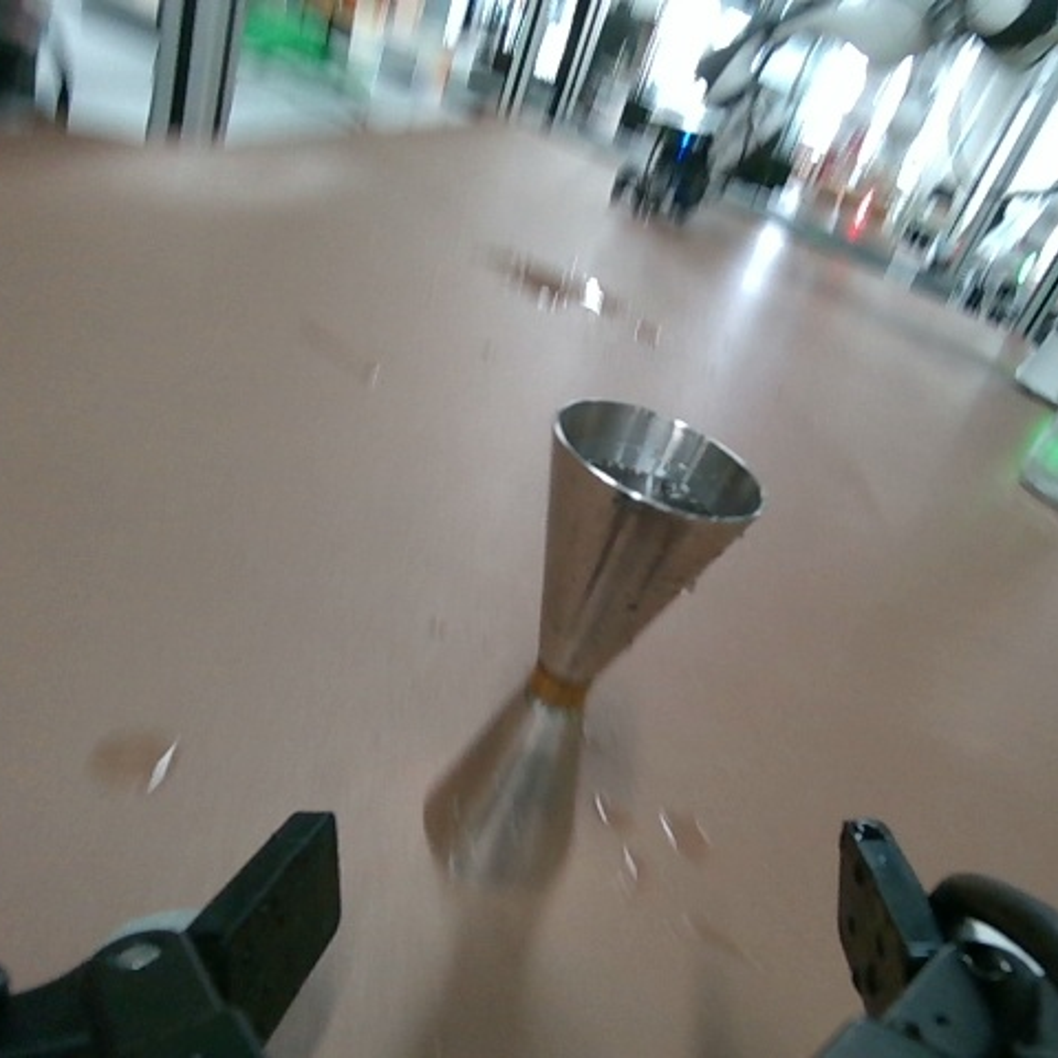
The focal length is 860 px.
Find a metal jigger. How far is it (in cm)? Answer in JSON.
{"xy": [609, 552], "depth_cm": 19.6}
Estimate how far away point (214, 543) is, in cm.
28.9
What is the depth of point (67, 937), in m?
0.170
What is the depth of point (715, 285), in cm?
100.6
